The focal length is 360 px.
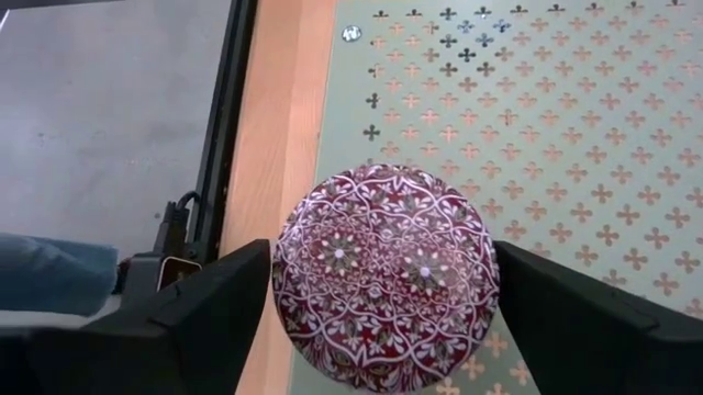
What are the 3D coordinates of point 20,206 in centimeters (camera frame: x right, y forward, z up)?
(-121.9, 130.6, -3.2)

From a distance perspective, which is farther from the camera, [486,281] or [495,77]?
[495,77]

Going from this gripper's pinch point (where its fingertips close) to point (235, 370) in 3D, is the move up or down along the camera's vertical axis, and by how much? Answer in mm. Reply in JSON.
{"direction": "down", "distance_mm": 22}

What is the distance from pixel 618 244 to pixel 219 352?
0.13 m

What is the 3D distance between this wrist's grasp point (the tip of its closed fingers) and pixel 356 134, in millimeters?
62

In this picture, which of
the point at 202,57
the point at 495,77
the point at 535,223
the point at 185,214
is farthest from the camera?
the point at 202,57

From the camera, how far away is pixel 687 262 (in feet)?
0.39

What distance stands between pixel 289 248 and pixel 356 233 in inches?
0.73

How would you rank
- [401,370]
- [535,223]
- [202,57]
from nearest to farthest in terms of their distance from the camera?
[401,370] → [535,223] → [202,57]

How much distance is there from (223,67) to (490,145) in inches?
11.38

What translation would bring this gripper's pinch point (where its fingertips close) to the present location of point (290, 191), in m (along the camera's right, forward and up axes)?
(-0.059, 0.186, 0.024)

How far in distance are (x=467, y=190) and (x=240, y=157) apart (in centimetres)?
22.8

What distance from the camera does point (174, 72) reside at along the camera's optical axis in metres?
1.41

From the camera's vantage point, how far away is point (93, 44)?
1.52m

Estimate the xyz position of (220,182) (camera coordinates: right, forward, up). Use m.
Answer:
(-0.111, 0.306, 0.013)

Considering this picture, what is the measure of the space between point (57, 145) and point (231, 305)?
1721mm

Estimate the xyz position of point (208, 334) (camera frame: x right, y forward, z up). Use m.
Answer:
(-0.028, 0.069, -0.027)

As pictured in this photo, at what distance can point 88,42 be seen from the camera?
153.2 cm

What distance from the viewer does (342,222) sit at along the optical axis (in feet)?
0.32

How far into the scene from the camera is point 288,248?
0.317ft

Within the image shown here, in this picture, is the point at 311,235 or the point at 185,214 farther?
the point at 185,214

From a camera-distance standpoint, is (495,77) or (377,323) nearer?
(377,323)

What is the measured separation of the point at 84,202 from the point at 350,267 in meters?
1.52

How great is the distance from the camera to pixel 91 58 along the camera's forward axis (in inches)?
58.96

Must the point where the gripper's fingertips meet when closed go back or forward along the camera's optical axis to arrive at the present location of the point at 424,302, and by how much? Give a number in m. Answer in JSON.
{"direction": "back", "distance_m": 0.022}

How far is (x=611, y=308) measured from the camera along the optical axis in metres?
0.06

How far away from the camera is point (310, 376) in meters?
0.12
